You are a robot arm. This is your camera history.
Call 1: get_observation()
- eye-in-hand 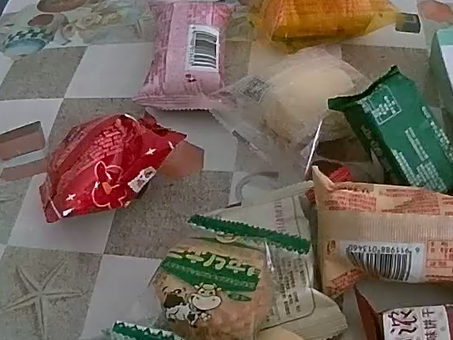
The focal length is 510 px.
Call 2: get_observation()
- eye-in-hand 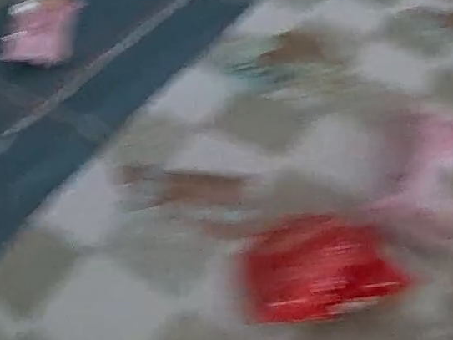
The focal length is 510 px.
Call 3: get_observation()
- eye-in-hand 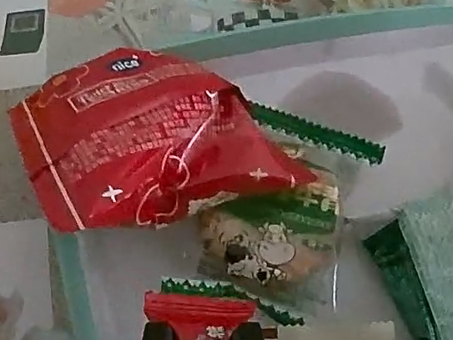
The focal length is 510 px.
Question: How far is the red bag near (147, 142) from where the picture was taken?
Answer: 14.2 cm.

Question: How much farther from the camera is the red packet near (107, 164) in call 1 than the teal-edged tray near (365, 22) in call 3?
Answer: 8.6 cm.

